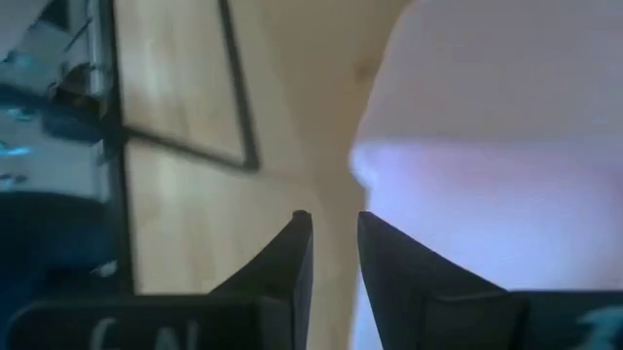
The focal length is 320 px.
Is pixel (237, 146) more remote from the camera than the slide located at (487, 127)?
Yes
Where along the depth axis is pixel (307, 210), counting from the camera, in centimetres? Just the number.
18.5
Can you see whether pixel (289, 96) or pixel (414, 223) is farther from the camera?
pixel (289, 96)
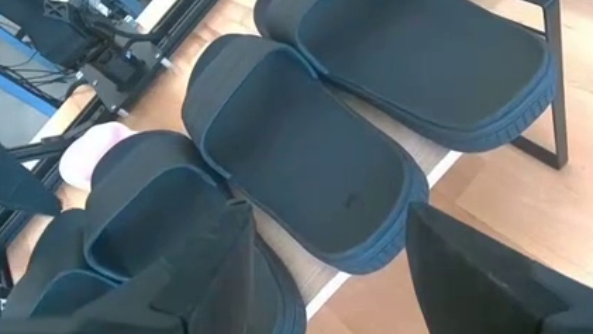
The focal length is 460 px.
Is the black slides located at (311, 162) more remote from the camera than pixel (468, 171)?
No
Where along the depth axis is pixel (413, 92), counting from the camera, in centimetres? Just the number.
25.4
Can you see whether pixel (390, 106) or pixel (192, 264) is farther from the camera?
pixel (390, 106)
